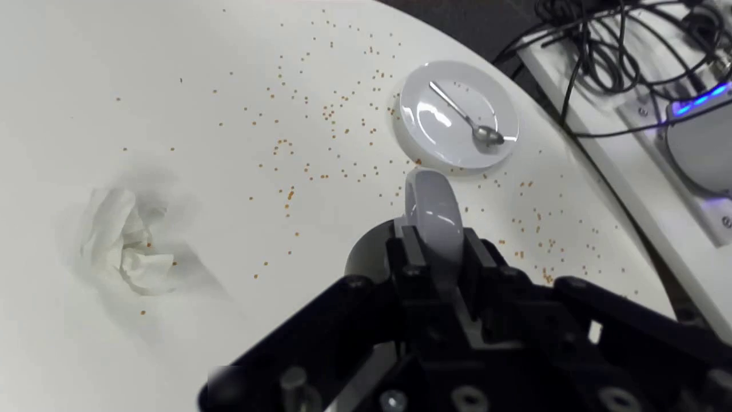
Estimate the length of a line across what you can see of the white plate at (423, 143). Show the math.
True size ≈ 19.5 cm
Edges: (397, 97), (518, 141)
Apparent size = sqrt((518 - 397)^2 + (141 - 97)^2) = 129 px
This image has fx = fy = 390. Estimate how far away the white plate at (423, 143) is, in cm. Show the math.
Distance from the camera = focal length * true size / apparent size = 390 * 19.5 / 129 = 59.0 cm
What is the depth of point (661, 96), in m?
0.627
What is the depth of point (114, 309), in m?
0.417
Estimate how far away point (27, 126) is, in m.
0.469
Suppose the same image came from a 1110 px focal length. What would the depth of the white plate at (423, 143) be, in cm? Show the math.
Distance from the camera = focal length * true size / apparent size = 1110 * 19.5 / 129 = 167.8 cm
